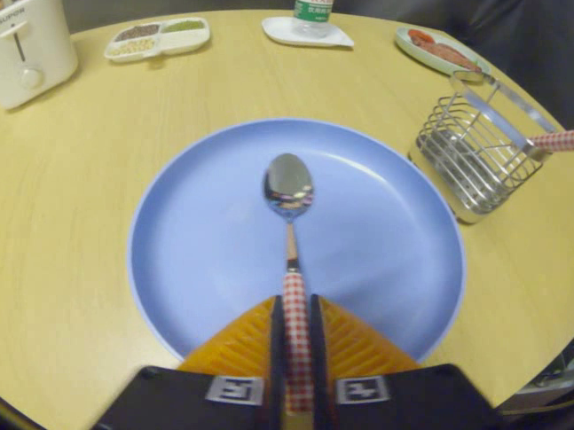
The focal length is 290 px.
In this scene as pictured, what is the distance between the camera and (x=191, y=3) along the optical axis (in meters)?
0.467

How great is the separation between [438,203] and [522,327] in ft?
0.482

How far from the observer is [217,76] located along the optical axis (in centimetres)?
29.6

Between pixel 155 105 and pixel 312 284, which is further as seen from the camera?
pixel 155 105

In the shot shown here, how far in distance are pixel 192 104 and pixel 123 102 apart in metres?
0.083

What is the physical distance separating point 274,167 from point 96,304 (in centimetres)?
17.1

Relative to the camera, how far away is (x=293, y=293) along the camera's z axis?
148 mm

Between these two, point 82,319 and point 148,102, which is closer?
point 82,319

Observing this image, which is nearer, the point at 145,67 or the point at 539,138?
the point at 539,138

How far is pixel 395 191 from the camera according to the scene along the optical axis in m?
0.211

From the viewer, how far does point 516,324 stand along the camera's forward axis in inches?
6.34

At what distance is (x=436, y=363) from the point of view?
0.147 meters

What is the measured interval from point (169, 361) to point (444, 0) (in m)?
1.000

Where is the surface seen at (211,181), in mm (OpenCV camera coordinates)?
(-54, -27, 201)

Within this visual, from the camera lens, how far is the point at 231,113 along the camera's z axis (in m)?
0.261

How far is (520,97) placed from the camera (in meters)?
0.168

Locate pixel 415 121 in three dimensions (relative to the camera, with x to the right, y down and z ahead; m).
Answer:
(0.146, -0.120, 0.290)
